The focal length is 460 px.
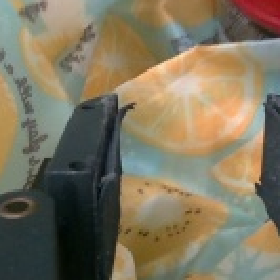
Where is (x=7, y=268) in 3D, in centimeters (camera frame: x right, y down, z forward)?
(-1.6, 1.6, 5.9)

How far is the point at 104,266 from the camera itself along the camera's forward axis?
78 mm

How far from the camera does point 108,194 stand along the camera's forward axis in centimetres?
8.1

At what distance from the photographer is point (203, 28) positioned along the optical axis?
16.6cm

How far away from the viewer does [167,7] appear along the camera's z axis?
163mm

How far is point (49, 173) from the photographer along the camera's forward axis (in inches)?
2.90

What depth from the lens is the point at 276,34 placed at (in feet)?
0.409

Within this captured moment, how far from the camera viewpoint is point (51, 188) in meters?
0.074

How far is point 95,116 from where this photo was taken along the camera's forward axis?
0.298 ft

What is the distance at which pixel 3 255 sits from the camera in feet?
0.199
